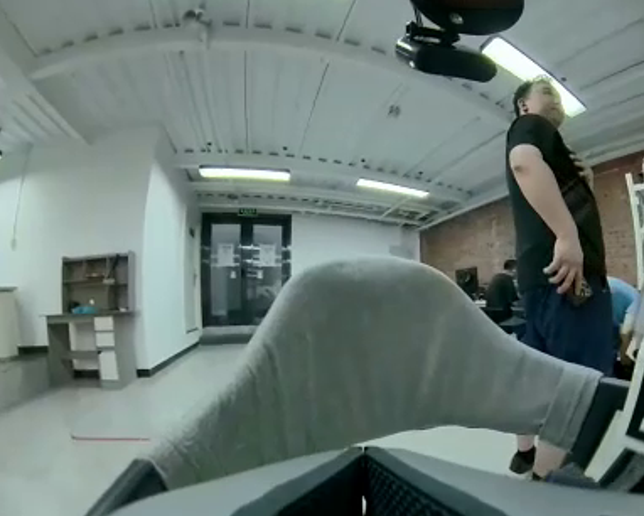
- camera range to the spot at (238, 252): 191 inches.
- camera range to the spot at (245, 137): 132 inches.
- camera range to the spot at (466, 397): 11 inches.
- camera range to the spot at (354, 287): 14 inches.
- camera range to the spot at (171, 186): 134 inches.
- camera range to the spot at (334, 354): 12 inches.
